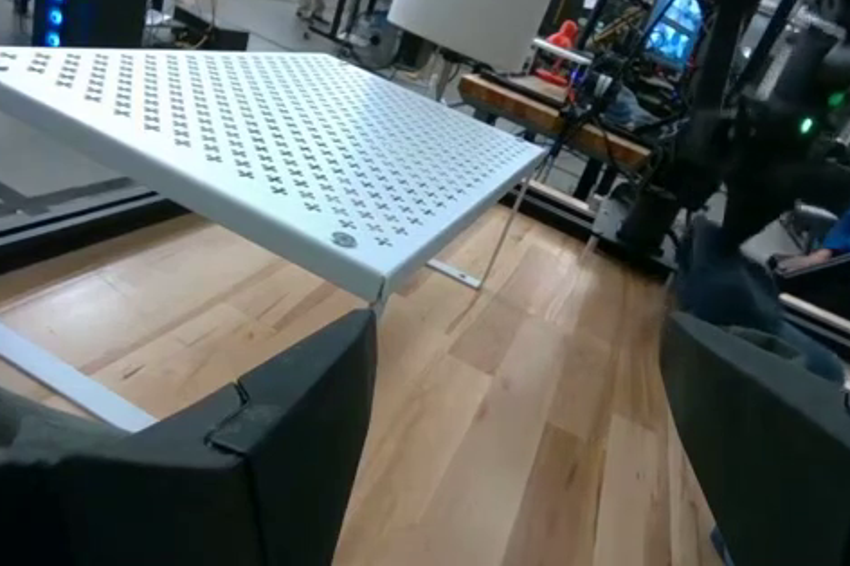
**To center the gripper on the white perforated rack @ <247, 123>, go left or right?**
left

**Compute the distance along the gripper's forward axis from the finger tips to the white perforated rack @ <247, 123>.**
20.4 centimeters

